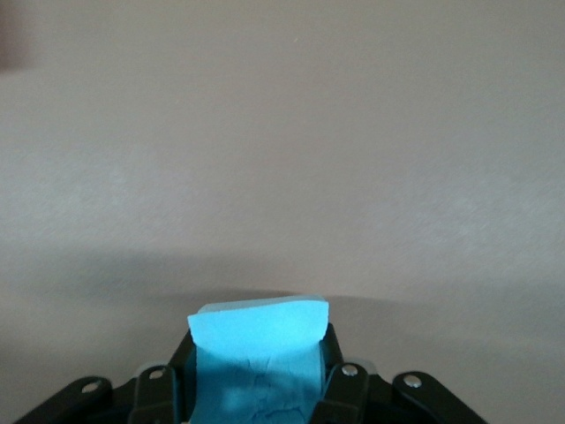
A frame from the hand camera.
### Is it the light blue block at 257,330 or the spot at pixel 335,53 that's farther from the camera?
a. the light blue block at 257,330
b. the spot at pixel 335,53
b

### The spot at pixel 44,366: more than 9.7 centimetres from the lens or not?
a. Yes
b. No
a

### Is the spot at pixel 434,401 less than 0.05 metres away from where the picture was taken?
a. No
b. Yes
a

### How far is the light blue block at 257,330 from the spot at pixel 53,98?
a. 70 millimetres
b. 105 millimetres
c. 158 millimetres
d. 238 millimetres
d

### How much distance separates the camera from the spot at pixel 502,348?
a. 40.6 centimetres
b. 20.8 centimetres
b

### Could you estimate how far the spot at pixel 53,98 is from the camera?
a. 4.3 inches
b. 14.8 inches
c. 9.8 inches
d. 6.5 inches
c

